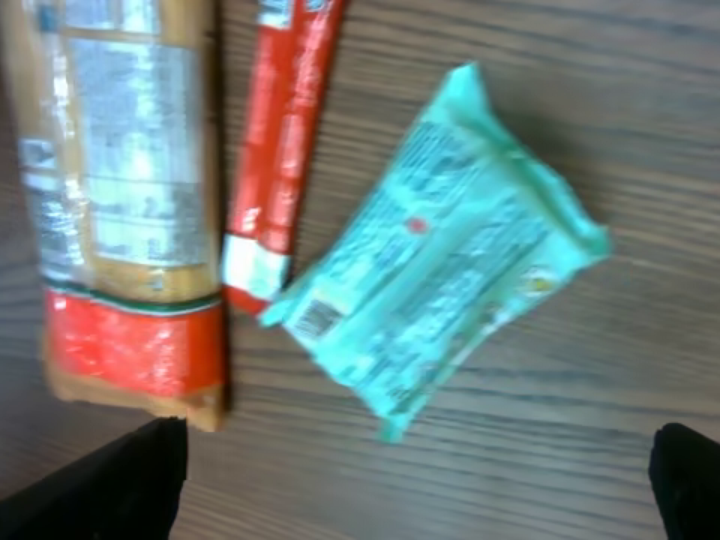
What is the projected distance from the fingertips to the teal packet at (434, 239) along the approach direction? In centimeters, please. 8.2
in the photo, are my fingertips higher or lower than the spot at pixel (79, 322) lower
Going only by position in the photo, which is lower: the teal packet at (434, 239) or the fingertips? the fingertips
